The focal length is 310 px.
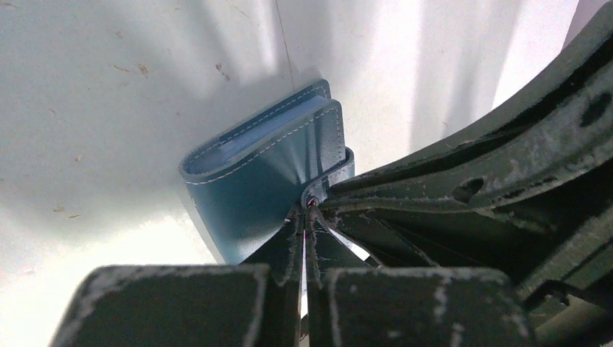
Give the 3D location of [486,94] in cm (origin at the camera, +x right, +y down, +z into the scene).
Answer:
(16.6, -7.5, 29.0)

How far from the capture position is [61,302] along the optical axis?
0.106 meters

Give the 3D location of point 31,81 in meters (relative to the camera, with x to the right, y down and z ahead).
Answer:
(-0.071, -0.024, 0.079)

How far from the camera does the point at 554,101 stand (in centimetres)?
8.3

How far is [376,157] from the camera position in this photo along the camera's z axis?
8.08 inches

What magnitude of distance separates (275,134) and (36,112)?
72 mm

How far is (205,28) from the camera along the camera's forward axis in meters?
0.102

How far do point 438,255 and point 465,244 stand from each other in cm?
1.1

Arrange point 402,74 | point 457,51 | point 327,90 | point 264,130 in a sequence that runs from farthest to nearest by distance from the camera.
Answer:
point 457,51, point 402,74, point 327,90, point 264,130

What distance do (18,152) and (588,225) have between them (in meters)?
0.139

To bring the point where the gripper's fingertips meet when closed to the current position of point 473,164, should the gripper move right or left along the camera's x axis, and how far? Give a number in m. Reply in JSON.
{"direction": "right", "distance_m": 0.050}

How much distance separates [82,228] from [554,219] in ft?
0.446

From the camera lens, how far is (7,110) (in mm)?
78

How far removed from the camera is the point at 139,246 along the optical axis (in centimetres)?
11.7

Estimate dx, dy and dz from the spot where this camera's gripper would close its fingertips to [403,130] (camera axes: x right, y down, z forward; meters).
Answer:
(0.066, -0.049, 0.064)

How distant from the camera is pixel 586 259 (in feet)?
0.224

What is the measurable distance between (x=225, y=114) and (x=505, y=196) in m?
0.096

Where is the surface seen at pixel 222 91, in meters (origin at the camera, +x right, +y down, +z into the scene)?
(-0.032, -0.031, 0.115)

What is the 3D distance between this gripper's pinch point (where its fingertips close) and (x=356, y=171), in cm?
6.0

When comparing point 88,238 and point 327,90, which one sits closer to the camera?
point 88,238

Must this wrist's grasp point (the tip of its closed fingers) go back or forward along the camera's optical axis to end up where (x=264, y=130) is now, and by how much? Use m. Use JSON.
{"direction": "back", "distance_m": 0.022}

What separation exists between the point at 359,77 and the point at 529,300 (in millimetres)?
121

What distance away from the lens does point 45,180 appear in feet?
0.293

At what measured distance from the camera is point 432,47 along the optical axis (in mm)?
198

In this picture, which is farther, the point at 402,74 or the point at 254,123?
the point at 402,74

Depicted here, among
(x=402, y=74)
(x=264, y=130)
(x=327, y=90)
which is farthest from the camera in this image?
(x=402, y=74)
